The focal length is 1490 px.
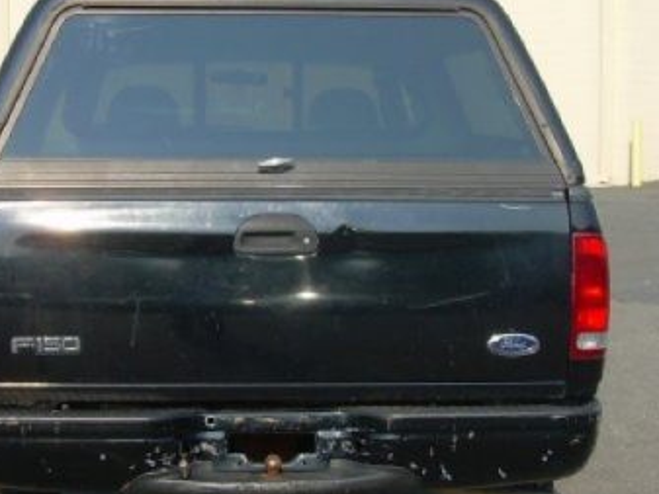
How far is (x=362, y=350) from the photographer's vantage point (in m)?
4.65

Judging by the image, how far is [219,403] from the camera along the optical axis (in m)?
4.65

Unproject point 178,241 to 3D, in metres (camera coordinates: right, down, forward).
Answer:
(-0.46, -0.02, 4.58)

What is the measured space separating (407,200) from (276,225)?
427 mm

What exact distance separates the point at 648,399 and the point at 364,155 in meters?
4.62

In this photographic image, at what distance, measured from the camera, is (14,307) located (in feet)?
14.9

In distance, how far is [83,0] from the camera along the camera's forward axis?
5.08 meters

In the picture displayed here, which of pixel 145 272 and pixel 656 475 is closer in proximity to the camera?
pixel 145 272

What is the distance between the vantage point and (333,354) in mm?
4639

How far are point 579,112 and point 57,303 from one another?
26534 mm

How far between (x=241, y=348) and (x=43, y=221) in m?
0.72

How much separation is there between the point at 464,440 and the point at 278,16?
1610 mm

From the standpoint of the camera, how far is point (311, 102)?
201 inches

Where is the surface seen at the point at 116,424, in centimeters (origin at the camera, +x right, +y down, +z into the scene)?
(-65, 54, 453)

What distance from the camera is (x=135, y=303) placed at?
4.56 metres

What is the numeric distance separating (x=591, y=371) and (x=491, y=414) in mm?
369

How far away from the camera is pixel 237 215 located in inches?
182

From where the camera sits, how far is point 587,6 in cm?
2962

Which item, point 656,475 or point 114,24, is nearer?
point 114,24

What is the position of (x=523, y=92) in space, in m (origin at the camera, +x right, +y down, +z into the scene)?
(0.66, -0.53, 5.11)
